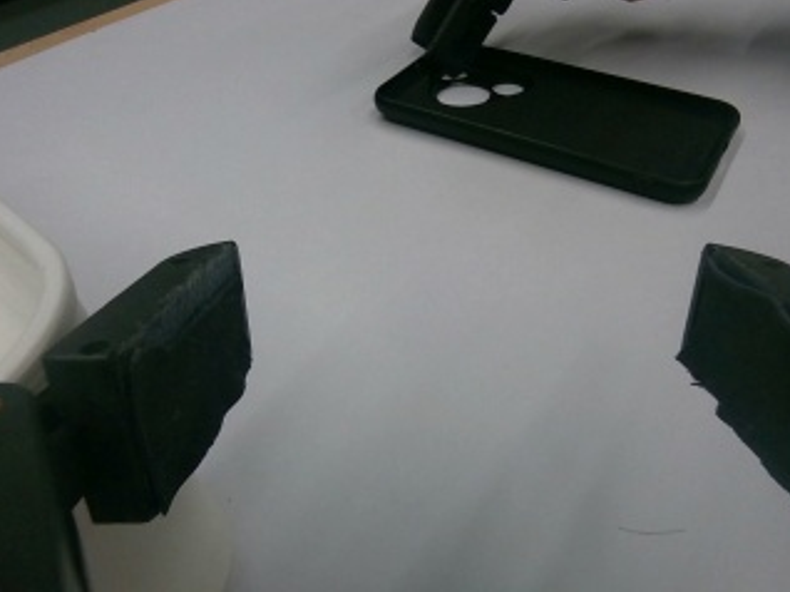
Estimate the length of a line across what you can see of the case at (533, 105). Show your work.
Physical size ~ 17.0 cm
Edge pixels: (409, 69), (719, 159)
Size in pixels = sqrt((719 - 409)**2 + (159 - 69)**2) = 323 px
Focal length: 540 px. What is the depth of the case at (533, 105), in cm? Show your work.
Distance = focal length * physical size / size in pixels = 540 * 17.0 / 323 = 28.4 cm
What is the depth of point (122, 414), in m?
0.065
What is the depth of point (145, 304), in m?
0.075
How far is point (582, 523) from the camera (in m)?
0.138
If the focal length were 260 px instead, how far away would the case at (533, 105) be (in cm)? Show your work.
Distance = focal length * physical size / size in pixels = 260 * 17.0 / 323 = 13.7 cm
